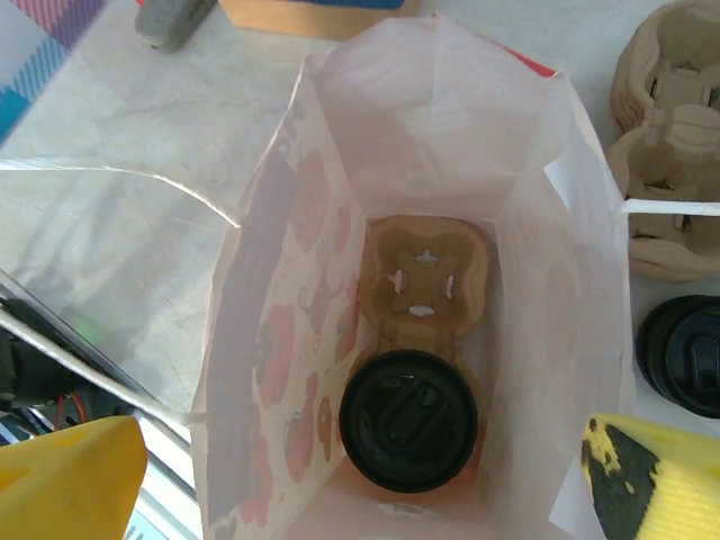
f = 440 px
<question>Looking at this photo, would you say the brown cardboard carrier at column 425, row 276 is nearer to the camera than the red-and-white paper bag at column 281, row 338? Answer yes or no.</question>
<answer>no</answer>
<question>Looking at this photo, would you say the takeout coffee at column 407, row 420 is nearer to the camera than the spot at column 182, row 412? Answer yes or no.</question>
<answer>yes</answer>
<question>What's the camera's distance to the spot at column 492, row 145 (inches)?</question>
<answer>9.3</answer>
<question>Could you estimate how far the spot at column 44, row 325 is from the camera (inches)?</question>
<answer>18.5</answer>
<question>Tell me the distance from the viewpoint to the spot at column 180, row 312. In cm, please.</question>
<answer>45.3</answer>
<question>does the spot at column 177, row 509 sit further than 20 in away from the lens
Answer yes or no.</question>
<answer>no</answer>
